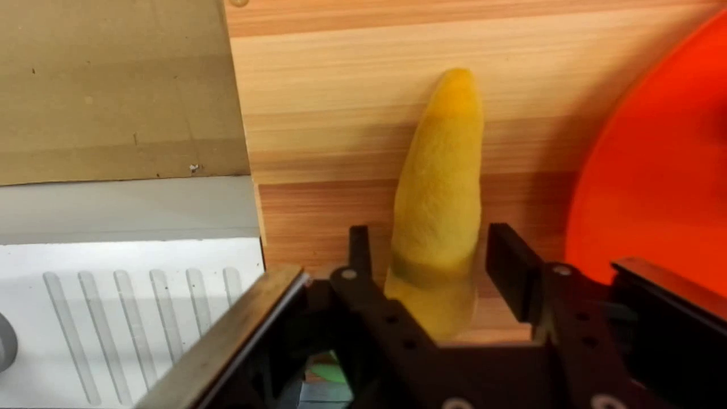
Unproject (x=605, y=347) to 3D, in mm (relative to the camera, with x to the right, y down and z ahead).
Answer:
(50, 30, 87)

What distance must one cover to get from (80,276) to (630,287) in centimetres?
23.8

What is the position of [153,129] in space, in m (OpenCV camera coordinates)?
(-0.145, -0.052, 0.287)

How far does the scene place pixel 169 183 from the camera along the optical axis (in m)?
0.292

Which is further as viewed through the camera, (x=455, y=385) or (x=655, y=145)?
(x=655, y=145)

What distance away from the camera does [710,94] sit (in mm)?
159

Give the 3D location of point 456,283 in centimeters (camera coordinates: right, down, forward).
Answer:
(3.6, 3.1, 16.4)

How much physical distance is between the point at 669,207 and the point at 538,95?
0.246ft

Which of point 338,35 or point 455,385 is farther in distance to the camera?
point 338,35

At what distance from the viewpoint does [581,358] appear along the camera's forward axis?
3.28 inches

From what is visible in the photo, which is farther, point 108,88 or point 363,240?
point 108,88

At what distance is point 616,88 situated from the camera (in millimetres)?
166

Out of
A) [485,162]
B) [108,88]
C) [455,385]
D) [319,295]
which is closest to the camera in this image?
[455,385]

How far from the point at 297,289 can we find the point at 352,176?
0.080 meters

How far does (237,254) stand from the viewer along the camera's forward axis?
0.204 meters

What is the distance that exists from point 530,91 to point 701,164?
0.076m

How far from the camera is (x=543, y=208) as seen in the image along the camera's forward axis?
0.187 meters

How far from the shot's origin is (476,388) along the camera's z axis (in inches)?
2.99

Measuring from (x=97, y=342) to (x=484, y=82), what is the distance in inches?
9.28

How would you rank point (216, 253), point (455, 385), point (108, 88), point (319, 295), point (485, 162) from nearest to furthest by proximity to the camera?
point (455, 385), point (319, 295), point (485, 162), point (216, 253), point (108, 88)

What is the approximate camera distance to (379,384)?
83mm

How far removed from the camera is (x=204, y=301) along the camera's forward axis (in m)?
0.213

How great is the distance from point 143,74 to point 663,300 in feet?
0.976
